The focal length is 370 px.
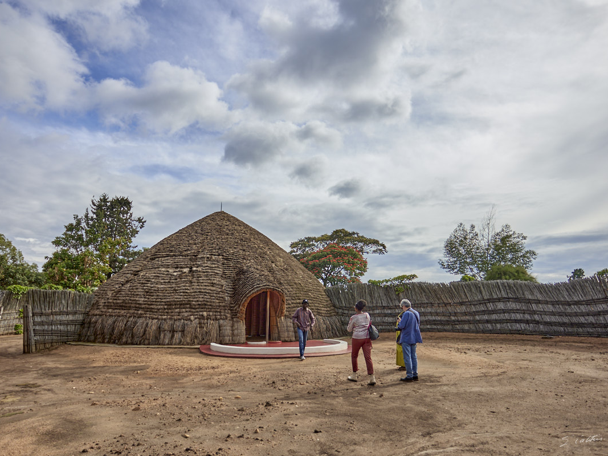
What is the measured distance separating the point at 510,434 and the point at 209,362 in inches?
281

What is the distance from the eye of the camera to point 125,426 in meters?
4.39

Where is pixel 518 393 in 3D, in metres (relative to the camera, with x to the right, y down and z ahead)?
(3.39, 2.62, 5.85)

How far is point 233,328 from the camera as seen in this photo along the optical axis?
503 inches

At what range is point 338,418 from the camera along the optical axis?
4.60 meters

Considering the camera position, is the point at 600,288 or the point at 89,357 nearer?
the point at 89,357

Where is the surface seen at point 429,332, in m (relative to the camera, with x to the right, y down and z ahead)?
(5.37, 4.47, 15.86)

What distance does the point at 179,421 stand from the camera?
455 cm

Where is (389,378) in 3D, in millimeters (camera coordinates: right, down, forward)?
(1635, 2889, 7083)

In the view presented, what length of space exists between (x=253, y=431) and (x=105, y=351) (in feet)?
30.0

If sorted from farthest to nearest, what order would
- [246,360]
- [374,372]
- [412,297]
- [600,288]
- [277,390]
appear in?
[412,297] → [600,288] → [246,360] → [374,372] → [277,390]

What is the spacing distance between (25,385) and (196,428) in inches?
198

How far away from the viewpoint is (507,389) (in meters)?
6.10

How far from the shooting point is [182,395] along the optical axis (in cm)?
591

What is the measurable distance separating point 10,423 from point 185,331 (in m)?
7.92

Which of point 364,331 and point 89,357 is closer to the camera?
point 364,331

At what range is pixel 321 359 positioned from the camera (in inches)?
378

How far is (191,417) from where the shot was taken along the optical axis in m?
4.70

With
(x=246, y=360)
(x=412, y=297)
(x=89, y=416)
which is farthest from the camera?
(x=412, y=297)

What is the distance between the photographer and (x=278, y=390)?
245 inches

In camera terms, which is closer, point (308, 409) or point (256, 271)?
point (308, 409)

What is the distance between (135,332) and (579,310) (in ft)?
50.1

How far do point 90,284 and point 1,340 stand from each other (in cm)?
988
